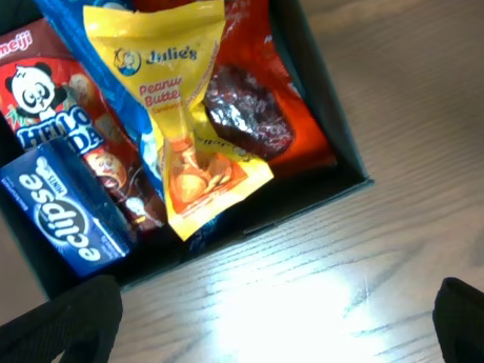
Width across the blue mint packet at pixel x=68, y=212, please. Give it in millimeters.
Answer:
41 mm.
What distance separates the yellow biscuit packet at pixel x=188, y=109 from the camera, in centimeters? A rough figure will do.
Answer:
18 cm.
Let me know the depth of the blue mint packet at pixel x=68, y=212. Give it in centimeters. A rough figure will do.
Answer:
19 cm.
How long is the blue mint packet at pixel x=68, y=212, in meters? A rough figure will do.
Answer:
0.08 m.
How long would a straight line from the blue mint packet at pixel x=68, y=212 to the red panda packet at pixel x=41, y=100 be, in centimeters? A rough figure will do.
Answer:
7 cm.
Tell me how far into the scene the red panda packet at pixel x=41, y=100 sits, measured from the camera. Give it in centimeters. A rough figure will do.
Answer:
19 cm.
